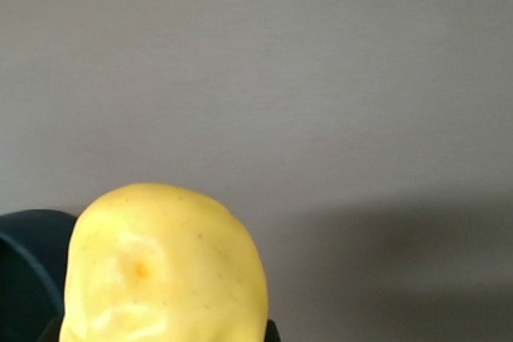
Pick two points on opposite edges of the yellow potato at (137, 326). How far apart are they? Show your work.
True size ≈ 5.4 cm
Opposite edges: (64, 319), (262, 340)
Apparent size = √((262 - 64)² + (340 - 319)²) = 199 px
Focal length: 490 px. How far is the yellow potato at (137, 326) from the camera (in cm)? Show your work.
Distance from the camera = focal length × true size / apparent size = 490 × 5.4 / 199 = 13.3 cm
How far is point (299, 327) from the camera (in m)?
0.325
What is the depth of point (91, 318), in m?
0.127
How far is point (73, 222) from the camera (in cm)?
37.9
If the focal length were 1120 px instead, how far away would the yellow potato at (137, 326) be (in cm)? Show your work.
Distance from the camera = focal length × true size / apparent size = 1120 × 5.4 / 199 = 30.4 cm
